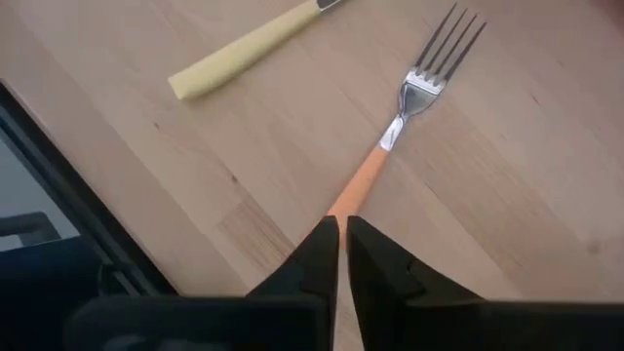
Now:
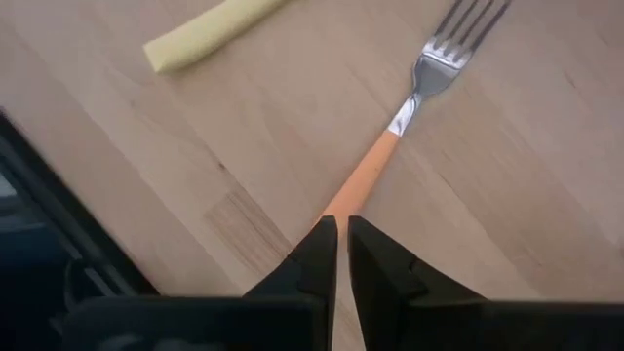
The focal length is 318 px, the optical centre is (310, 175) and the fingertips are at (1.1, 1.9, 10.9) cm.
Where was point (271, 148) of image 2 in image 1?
[277, 163]
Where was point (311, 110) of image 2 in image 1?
[312, 129]
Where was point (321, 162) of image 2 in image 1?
[321, 174]
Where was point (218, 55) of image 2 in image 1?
[231, 84]
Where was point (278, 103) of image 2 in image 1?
[283, 124]
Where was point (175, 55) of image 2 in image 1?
[196, 85]
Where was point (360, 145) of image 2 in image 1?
[354, 159]
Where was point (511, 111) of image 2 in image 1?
[486, 127]
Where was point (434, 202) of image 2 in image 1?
[422, 207]
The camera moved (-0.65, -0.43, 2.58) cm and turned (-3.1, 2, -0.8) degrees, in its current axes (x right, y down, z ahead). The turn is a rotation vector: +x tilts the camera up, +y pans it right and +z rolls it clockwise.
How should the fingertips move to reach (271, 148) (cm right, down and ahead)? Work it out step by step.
Same point in image 1: (277, 163)
Lens distortion: small
Corrected for the turn = (277, 163) rotated by (3.1, -2, 0.8) degrees = (266, 145)
Disparity in x = 266 - 271 = -5 px, too small to triangulate
Depth ≈ 18.8 cm
Right of the camera = (x - centre x) × depth / focal length = (271 - 310) × 18.8 / 318 = -2.3 cm
Down from the camera = (y - centre y) × depth / focal length = (148 - 175) × 18.8 / 318 = -1.6 cm
Offset = (right, down, depth) - fingertips = (-2.3, -1.6, 18.8) - (1.1, 1.9, 10.9) = (-3.4, -3.5, 7.9) cm
Between the fingers? no
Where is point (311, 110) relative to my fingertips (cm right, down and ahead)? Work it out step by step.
Same point in image 1: (312, 129)
Lens distortion: small
Corrected for the turn = (312, 129) rotated by (3.1, -2, 0.8) degrees = (302, 111)
Disparity in x = 302 - 311 = -9 px, too small to triangulate
Depth ≈ 18.3 cm
Right of the camera = (x - centre x) × depth / focal length = (311 - 310) × 18.3 / 318 = 0.1 cm
Down from the camera = (y - centre y) × depth / focal length = (110 - 175) × 18.3 / 318 = -3.7 cm
Offset = (right, down, depth) - fingertips = (0.1, -3.7, 18.3) - (1.1, 1.9, 10.9) = (-1.0, -5.6, 7.4) cm
Between the fingers? no
